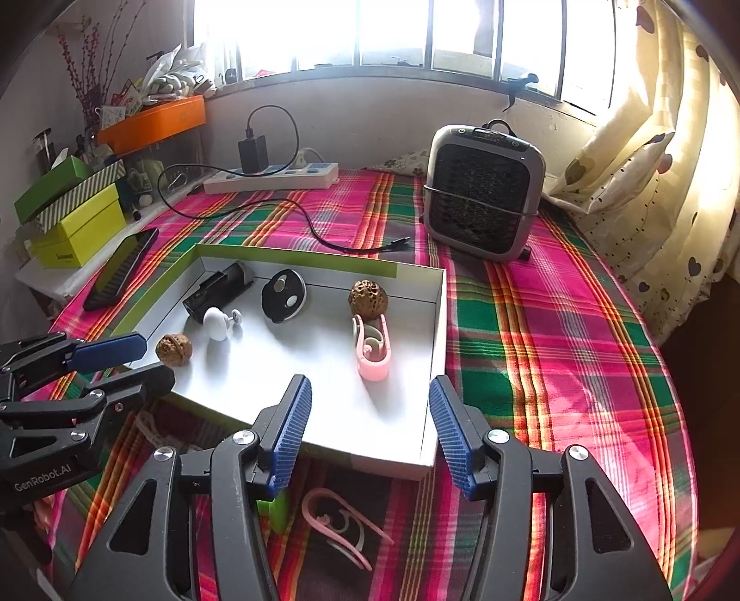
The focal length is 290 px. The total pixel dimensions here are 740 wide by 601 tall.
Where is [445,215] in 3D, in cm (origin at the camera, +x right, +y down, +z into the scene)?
(8.0, -9.8, 27.4)

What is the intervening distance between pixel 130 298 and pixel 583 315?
0.487 meters

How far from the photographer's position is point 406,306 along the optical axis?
0.229 metres

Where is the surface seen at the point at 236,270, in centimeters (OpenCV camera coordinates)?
(-11.6, -3.5, 23.1)

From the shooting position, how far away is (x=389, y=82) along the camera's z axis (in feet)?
1.378

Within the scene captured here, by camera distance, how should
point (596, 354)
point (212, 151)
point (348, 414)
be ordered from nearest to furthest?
point (348, 414) → point (596, 354) → point (212, 151)

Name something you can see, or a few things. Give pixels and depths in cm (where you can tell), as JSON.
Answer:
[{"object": "white knob", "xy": [218, 323], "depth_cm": 19.0}, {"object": "white shallow box", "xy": [435, 352]}, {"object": "curtain", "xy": [657, 162]}, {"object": "pink clip", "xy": [373, 349], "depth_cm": 18.5}]

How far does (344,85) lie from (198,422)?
597 mm

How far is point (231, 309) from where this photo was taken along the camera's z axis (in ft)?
0.743

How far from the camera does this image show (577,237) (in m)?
0.356

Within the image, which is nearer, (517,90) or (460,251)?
(460,251)

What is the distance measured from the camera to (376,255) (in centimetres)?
28.1

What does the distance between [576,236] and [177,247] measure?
59.6 cm

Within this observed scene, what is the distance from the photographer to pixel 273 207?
0.377m

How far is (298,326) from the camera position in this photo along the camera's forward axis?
0.214 meters

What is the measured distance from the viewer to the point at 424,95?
1.392 feet

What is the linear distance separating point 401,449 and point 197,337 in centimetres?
17.7

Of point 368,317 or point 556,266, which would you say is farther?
point 556,266
